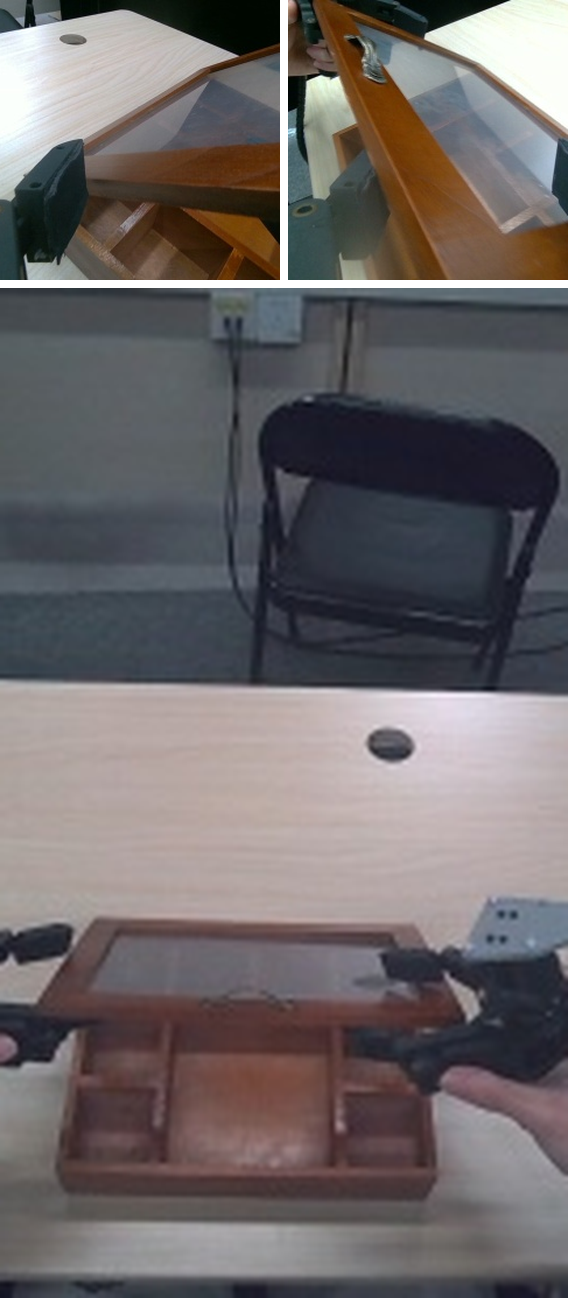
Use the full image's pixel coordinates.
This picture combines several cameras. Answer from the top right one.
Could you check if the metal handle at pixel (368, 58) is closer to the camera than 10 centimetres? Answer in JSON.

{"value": false}

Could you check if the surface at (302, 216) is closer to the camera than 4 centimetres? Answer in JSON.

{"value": false}

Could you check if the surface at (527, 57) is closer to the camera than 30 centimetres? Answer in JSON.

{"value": false}

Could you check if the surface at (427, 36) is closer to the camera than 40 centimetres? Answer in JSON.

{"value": false}

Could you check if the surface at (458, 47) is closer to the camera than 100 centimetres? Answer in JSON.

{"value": true}

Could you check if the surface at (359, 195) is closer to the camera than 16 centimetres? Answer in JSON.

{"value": true}

